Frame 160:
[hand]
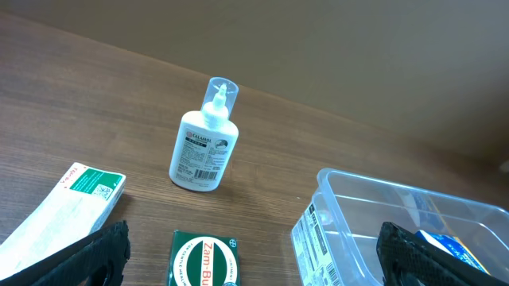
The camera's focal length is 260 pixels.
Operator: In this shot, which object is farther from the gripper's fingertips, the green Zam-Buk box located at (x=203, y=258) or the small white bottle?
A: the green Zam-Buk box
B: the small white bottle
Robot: B
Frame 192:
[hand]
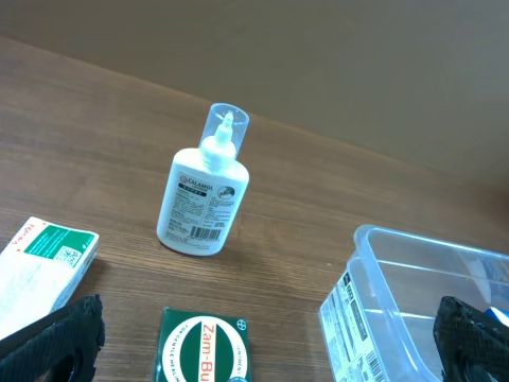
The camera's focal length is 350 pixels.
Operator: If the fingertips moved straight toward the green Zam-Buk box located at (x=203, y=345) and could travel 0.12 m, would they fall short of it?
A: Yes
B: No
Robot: A
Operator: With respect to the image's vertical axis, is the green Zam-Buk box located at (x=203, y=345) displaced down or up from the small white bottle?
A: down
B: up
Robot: A
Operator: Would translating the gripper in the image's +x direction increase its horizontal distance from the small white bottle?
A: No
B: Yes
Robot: B
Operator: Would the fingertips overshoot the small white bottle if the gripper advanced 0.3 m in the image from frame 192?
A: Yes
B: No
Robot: A
